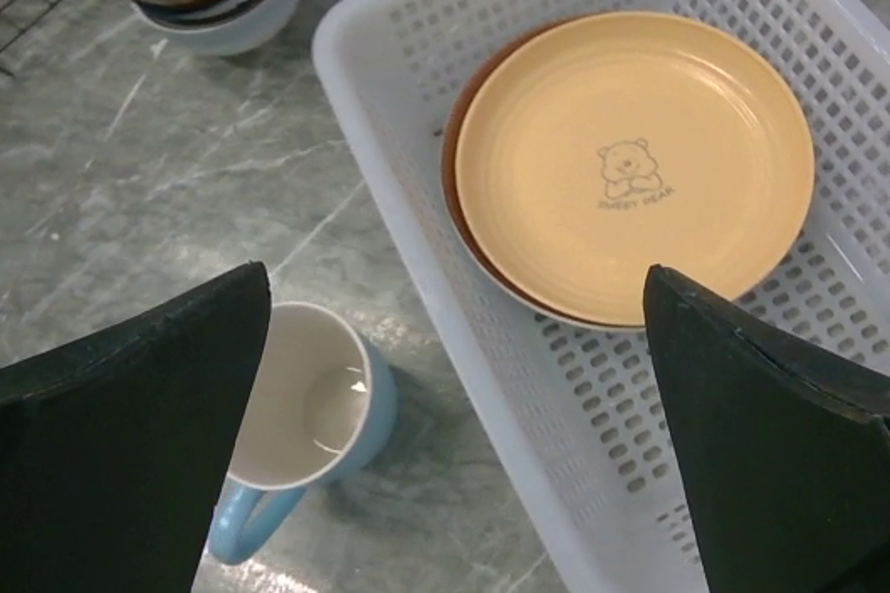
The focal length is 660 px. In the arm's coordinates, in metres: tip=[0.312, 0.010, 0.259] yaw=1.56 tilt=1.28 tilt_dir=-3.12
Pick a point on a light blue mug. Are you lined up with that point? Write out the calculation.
Light blue mug: pixel (319, 417)
Spot straight below the gripper: (511, 381)
Offset right in the picture ~ -0.117 m
Offset up in the picture ~ -0.009 m
Picture right, in the arm's axes = (cos(yaw), sin(yaw)) = (cos(1.56), sin(1.56)) = (0.011, 1.000)
Picture up, in the arm's axes = (-sin(yaw), cos(yaw)) = (-1.000, 0.011)
Move = offset right * picture right + offset up * picture up = -0.117 * (0.011, 1.000) + (-0.009) * (-1.000, 0.011) = (0.008, -0.117) m
New position = tip + move = (0.312, 0.010) + (0.008, -0.117) = (0.320, -0.107) m
Length of the move = sqrt(0.008**2 + (-0.117)**2) = 0.117 m
Lined up (within 0.02 m)? 0.117 >= 0.02, so no
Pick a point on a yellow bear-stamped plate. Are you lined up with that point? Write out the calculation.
Yellow bear-stamped plate: pixel (633, 143)
Spot straight below the gripper: (511, 381)
Offset right in the picture ~ 0.073 m
Offset up in the picture ~ 0.147 m
Picture right, in the arm's axes = (cos(yaw), sin(yaw)) = (cos(1.56), sin(1.56)) = (0.011, 1.000)
Picture up, in the arm's axes = (-sin(yaw), cos(yaw)) = (-1.000, 0.011)
Move = offset right * picture right + offset up * picture up = 0.073 * (0.011, 1.000) + 0.147 * (-1.000, 0.011) = (-0.146, 0.075) m
New position = tip + move = (0.312, 0.010) + (-0.146, 0.075) = (0.166, 0.085) m
Length of the move = sqrt((-0.146)**2 + 0.075**2) = 0.164 m
Lined up (within 0.02 m)? 0.164 >= 0.02, so no
